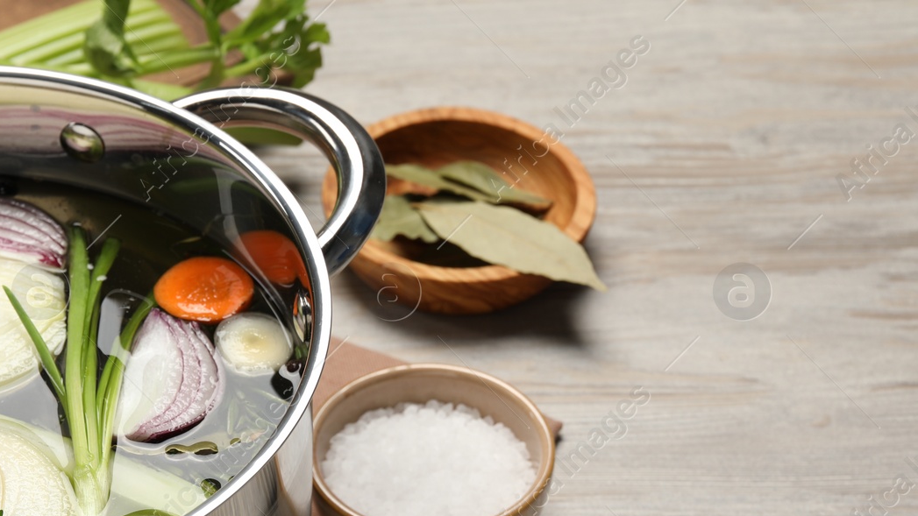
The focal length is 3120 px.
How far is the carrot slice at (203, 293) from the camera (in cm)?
100.0
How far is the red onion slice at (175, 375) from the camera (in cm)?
97.9
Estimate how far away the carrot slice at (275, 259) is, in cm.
97.7
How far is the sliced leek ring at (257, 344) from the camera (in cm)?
98.8
